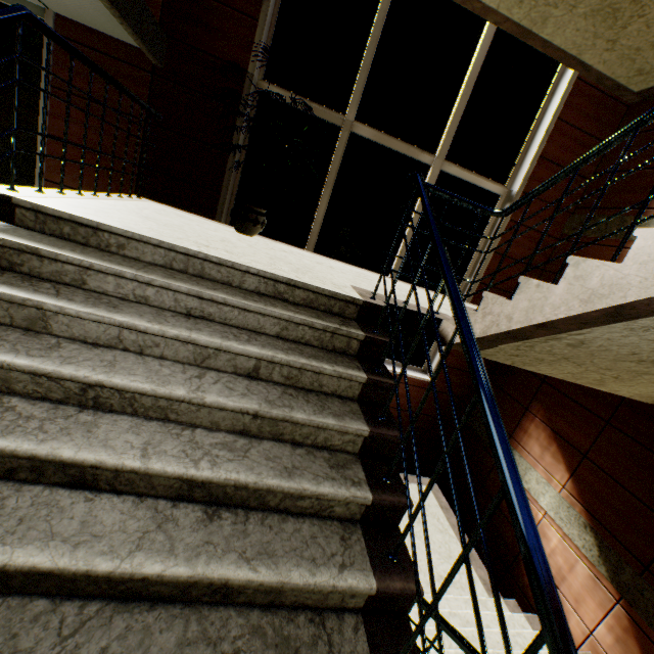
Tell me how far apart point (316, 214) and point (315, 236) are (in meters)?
0.31

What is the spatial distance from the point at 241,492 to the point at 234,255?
1621 mm

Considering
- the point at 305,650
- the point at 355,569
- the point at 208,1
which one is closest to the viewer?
the point at 305,650

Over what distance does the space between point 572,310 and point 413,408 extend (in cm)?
442

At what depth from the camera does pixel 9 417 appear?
135 cm

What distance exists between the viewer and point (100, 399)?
1534 millimetres

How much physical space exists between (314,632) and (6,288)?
2.09m

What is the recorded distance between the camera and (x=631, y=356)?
216 cm

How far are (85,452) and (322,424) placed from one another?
3.39ft

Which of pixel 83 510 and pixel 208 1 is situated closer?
pixel 83 510

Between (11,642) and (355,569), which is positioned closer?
(11,642)

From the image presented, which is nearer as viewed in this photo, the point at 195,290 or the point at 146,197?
the point at 195,290

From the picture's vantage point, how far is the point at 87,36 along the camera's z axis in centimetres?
353

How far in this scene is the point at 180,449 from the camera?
4.86 feet

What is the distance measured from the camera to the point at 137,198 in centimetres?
386

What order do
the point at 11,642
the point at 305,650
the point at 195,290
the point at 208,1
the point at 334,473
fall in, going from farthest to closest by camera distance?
the point at 208,1 → the point at 195,290 → the point at 334,473 → the point at 305,650 → the point at 11,642

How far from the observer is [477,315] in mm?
2443

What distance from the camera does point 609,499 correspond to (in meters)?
3.66

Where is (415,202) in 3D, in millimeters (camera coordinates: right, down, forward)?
(1301, -1827, 4812)

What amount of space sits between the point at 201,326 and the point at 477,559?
18.5 feet

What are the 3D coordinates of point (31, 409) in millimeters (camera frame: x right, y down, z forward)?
(-1284, 357, 1419)

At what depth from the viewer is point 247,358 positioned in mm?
1884

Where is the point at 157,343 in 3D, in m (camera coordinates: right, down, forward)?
(-0.92, 0.09, 1.78)
